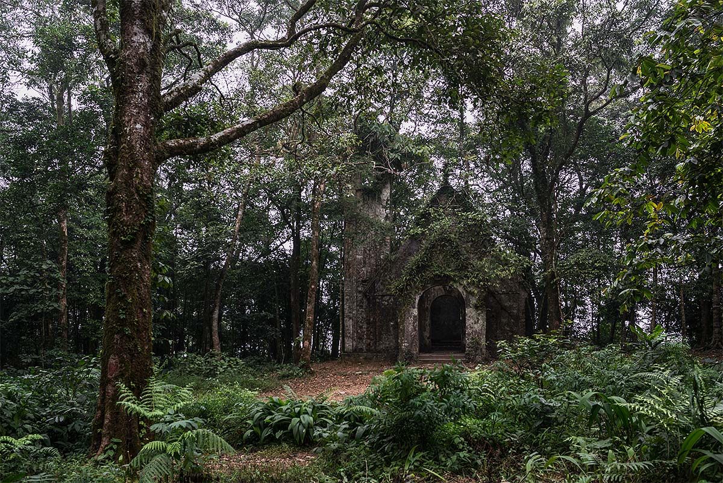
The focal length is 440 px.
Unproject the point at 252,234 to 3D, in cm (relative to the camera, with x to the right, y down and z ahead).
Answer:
(-466, -28, 1895)

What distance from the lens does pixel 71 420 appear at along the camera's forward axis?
5.30 meters

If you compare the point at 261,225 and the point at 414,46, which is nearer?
the point at 414,46

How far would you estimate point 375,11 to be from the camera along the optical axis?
7.12 meters

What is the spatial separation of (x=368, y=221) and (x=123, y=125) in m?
12.7

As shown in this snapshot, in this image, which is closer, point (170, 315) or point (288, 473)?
point (288, 473)

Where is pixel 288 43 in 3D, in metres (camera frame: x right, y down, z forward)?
(-1.02, -2.79, 6.24)

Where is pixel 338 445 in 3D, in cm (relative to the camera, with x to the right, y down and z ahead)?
(-24, 216, 471)

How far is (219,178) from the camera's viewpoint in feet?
50.0

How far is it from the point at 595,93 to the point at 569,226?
4899 mm

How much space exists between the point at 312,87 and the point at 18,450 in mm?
5217

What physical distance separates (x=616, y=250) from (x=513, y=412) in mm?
14751

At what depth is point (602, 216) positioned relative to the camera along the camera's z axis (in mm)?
4824

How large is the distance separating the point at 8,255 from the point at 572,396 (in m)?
21.2

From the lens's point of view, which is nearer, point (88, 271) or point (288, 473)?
point (288, 473)

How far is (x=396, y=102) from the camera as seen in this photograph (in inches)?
627

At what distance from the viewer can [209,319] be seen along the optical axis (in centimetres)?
1962

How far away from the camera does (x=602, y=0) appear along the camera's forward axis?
12977 mm

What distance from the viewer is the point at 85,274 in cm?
1527

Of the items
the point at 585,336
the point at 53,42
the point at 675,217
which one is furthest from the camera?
the point at 585,336

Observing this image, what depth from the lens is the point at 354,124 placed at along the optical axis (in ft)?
55.0

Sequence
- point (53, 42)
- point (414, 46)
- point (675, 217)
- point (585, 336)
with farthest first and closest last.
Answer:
point (585, 336), point (53, 42), point (414, 46), point (675, 217)

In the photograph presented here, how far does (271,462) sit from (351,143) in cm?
1074
